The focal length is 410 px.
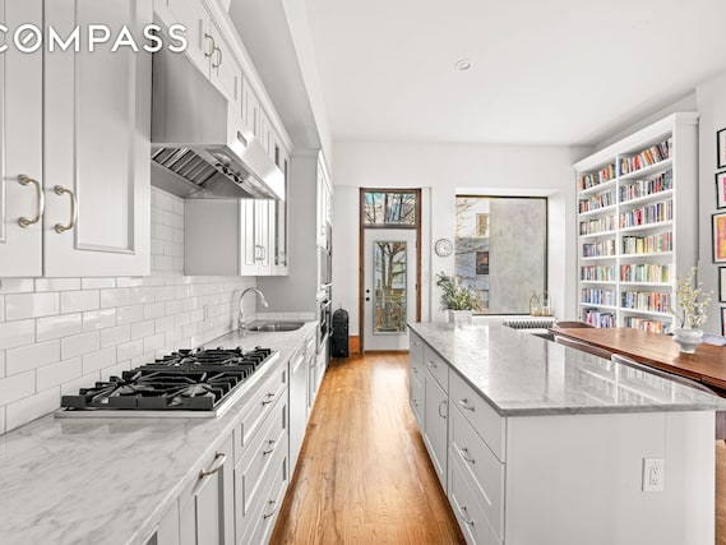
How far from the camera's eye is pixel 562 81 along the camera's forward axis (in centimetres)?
423

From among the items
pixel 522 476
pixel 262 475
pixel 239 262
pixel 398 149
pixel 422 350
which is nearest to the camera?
pixel 522 476

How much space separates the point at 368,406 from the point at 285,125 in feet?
8.93

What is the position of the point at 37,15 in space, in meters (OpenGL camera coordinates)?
(-0.60, 0.47, -0.76)

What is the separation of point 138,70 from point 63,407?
997 mm

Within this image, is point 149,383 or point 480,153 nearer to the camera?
point 149,383

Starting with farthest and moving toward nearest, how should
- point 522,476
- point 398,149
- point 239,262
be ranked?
point 398,149 > point 239,262 > point 522,476

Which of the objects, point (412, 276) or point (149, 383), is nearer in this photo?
point (149, 383)

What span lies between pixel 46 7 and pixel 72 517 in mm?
936

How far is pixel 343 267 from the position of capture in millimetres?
6194

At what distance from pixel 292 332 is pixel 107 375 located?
4.91 feet

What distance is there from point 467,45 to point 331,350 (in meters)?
4.09

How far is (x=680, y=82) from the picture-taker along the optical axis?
4.26 metres

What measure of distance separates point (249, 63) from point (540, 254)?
5800mm

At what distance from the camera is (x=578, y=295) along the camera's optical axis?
625 cm

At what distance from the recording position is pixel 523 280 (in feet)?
22.1

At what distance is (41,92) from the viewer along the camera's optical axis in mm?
779

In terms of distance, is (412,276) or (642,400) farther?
(412,276)

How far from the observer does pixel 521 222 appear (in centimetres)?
677

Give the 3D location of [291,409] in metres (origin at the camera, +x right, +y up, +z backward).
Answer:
(-0.39, -0.75, -2.25)

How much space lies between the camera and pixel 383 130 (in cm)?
572

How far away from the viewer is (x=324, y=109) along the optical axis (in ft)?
15.6

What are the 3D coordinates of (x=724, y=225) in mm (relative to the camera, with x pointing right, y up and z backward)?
(3636, 477, -4056)
